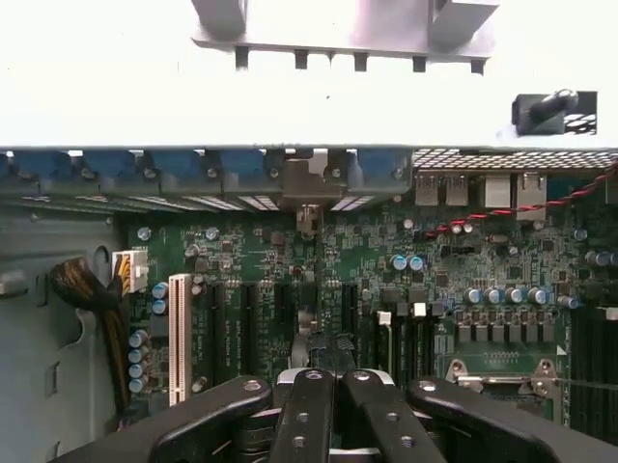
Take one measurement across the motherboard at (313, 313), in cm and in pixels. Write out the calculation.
Real size ≈ 28.1 cm
Endpoints: (130, 313), (598, 313)
Size in pixels = 598 − 130 = 468 px
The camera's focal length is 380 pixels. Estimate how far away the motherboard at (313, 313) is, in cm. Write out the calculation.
Distance from the camera = focal length × real size ÷ size in pixels = 380 × 28.1 ÷ 468 = 22.8 cm
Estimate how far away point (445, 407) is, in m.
0.094
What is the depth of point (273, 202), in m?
0.165
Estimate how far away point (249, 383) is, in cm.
10.3
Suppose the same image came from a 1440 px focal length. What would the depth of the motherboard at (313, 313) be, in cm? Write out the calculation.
Distance from the camera = focal length × real size ÷ size in pixels = 1440 × 28.1 ÷ 468 = 86.5 cm
